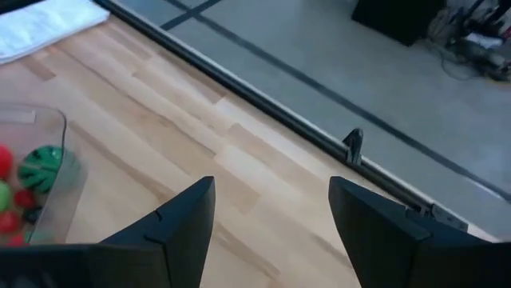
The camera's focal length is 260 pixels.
(1) How far above or below the gripper's pointing line does the red cherry seen at (24,196) sit in the in-hand camera?
Solution: 0.127 m down relative to the gripper axis.
(2) how far left or right do the fingers have to go to be in line with the red cherry seen at (24,196)
Solution: Maybe 0.309 m left.
(3) How far ahead of the fingertips is the red cherry seen at (24,196), measured along the gripper's pointing direction?
Solution: Still 0.191 m.
